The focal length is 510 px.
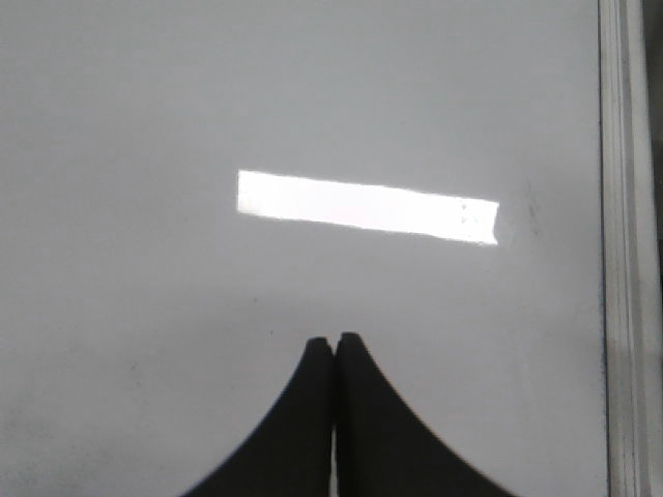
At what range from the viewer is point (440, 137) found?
219 mm

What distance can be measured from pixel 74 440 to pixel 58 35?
0.165 meters

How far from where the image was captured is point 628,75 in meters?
0.240

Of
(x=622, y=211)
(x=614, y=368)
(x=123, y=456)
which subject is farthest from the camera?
(x=622, y=211)

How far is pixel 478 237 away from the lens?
0.681 feet

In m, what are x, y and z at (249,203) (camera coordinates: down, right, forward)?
(-0.014, -0.034, 0.201)

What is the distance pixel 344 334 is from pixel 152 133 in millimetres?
137

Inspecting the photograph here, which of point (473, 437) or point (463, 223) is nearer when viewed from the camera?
point (473, 437)

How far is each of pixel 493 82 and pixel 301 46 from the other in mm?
88

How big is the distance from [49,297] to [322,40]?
0.505ft

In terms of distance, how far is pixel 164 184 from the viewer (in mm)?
198

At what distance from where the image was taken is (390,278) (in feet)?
0.647

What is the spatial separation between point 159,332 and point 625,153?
0.681 feet

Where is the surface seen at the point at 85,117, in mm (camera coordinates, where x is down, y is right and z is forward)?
(-48, -101, 206)

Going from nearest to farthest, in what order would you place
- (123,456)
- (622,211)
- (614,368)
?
(123,456), (614,368), (622,211)

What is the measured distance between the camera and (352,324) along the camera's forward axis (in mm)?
190

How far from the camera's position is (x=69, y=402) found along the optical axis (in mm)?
173

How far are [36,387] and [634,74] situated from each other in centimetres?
28.0

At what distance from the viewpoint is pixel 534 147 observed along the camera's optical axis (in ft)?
0.734

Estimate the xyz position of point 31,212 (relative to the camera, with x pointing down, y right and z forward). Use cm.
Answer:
(-0.9, -11.3, 19.0)

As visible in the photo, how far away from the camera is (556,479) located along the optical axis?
0.181 metres

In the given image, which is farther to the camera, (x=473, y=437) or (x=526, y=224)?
(x=526, y=224)

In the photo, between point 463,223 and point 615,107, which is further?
point 615,107
